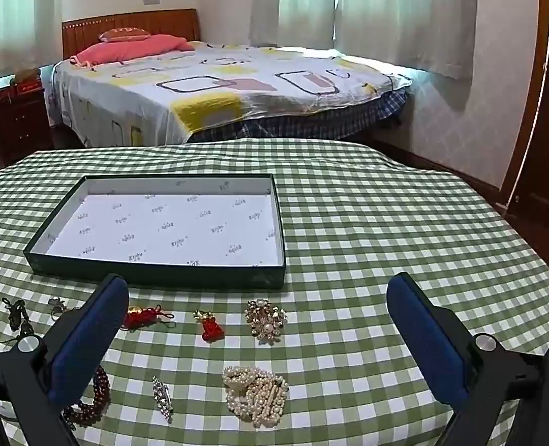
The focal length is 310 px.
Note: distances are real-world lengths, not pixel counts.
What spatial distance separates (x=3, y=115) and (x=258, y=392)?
2.401 m

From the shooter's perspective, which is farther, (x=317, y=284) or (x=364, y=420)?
(x=317, y=284)

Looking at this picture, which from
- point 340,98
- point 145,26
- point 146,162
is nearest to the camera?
point 146,162

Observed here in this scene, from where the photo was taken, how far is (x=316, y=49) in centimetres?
180.7

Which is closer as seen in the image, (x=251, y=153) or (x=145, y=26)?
(x=251, y=153)

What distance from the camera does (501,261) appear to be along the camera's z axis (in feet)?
1.266

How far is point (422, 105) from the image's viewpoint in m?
1.602

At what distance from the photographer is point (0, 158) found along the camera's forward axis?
5.628 feet

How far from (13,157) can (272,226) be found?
2314 millimetres

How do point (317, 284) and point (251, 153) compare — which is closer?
point (317, 284)

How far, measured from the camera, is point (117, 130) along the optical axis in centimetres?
100.2

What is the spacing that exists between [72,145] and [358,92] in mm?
1981

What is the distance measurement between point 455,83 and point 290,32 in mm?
1162

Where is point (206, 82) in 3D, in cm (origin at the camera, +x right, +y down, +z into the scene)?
(-23.2, -47.7, 97.5)

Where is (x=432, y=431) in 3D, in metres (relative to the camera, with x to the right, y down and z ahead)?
(0.139, 0.187, 0.205)

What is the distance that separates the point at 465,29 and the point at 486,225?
53.81 inches

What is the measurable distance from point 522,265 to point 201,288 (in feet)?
1.543

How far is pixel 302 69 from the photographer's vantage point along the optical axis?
4.449 feet

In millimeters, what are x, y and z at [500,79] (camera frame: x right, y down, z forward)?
(1217, -712, 1208)

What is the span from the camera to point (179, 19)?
2.451 m

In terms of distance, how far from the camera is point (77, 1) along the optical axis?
172.0cm

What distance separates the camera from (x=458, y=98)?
1.432 m

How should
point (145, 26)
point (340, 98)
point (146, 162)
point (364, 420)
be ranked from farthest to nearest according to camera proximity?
point (145, 26), point (340, 98), point (146, 162), point (364, 420)
